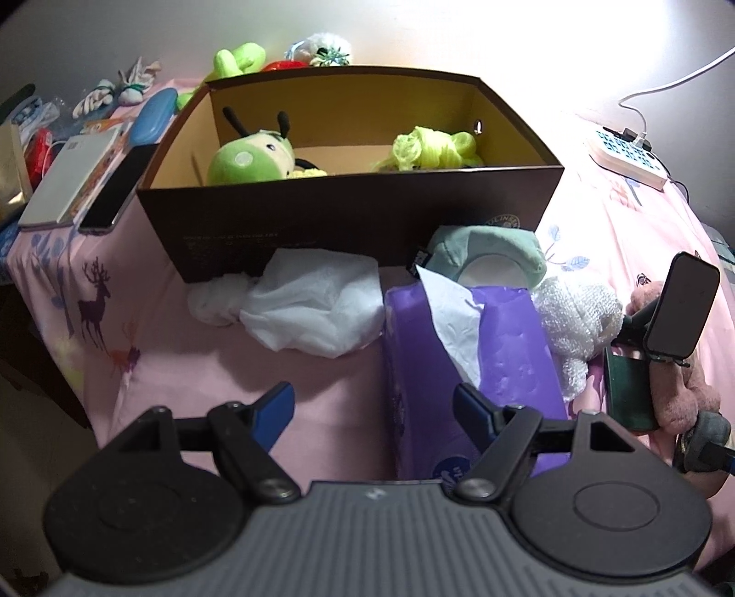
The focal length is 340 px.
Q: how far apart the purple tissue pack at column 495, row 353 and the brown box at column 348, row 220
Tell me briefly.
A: That's roughly 132 millimetres.
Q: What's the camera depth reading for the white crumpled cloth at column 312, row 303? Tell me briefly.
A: 219 millimetres or so.
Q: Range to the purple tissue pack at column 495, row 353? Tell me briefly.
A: About 184 millimetres from the camera.
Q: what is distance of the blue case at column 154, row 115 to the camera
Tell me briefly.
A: Somewhere near 405 millimetres.
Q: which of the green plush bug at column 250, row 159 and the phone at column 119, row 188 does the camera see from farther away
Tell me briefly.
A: The phone sits farther back.
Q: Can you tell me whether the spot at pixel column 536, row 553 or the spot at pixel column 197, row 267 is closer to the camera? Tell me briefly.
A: Looks like the spot at pixel column 536, row 553.
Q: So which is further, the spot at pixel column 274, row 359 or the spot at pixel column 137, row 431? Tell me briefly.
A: The spot at pixel column 274, row 359 is further away.
